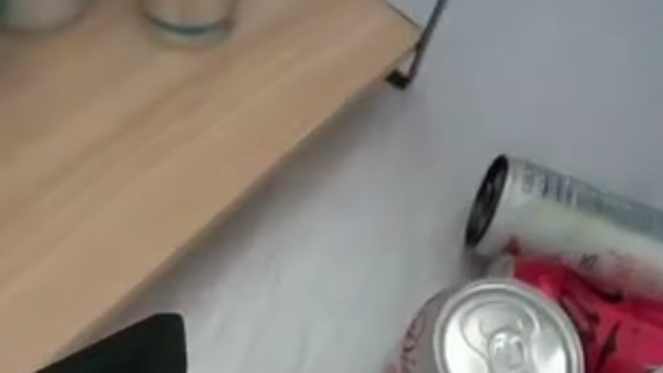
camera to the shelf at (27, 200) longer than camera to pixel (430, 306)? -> Yes.
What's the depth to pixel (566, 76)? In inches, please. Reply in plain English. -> The camera is separated from pixel (566, 76) by 19.1 in.
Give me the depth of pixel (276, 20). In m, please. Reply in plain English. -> The camera sees pixel (276, 20) at a depth of 0.397 m.
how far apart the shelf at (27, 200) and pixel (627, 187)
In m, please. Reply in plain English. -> The shelf at (27, 200) and pixel (627, 187) sit about 0.349 m from each other.
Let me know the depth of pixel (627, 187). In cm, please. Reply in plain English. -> Pixel (627, 187) appears at a camera distance of 44.3 cm.
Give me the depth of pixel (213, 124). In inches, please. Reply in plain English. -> The z-distance from the camera to pixel (213, 124) is 13.9 in.
